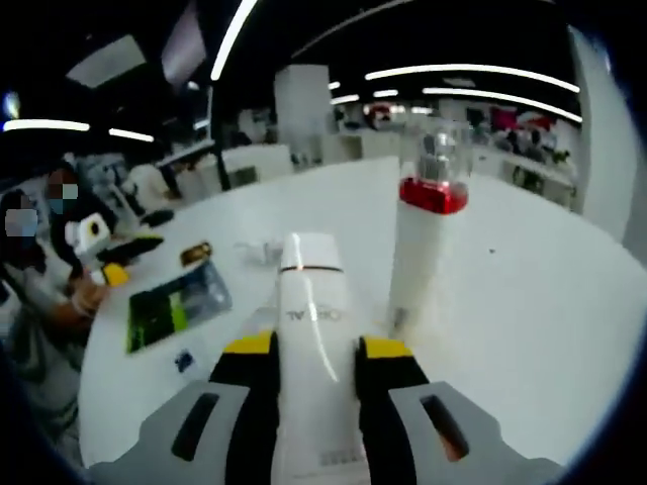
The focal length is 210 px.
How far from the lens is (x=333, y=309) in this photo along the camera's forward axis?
11.3 centimetres

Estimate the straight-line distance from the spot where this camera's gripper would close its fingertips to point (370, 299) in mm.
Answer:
98

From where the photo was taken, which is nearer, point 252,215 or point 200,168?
point 252,215

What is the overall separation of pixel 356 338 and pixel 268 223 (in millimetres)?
345

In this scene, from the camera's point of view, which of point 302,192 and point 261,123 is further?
point 261,123

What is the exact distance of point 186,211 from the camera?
22.62 inches

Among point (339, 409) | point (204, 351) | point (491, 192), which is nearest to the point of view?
point (339, 409)

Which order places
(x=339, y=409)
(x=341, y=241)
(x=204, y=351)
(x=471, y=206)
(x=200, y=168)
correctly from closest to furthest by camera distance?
(x=339, y=409) < (x=204, y=351) < (x=341, y=241) < (x=471, y=206) < (x=200, y=168)

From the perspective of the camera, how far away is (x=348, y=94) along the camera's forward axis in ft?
13.58

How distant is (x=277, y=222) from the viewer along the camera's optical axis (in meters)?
0.41

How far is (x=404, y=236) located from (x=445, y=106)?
557.7 cm

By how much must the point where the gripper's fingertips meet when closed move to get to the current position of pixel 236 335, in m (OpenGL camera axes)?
(-0.096, -0.038, -0.059)

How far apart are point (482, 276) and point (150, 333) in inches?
16.41

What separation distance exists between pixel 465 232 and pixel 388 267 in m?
0.17

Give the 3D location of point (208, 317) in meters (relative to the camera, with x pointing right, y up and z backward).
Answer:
(-0.126, -0.085, -0.206)

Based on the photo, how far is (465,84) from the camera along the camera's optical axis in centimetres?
305.4

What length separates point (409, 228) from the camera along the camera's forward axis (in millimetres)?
125

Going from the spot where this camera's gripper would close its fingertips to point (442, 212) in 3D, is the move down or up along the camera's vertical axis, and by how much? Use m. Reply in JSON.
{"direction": "up", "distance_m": 0.071}

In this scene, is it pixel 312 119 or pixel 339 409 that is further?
pixel 312 119

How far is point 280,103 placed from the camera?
12.580 ft

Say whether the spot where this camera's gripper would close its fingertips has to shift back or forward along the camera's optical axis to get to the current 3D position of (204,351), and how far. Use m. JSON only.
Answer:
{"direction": "forward", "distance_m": 0.041}

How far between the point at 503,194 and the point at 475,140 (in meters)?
4.20

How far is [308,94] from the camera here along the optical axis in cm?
381.3

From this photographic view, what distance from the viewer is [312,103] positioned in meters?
3.91

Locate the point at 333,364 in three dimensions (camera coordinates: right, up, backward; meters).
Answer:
(0.005, -0.056, -0.086)

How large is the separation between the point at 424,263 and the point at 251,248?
276 millimetres

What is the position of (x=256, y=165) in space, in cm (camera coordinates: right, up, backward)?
(-67.2, 78.6, -205.4)
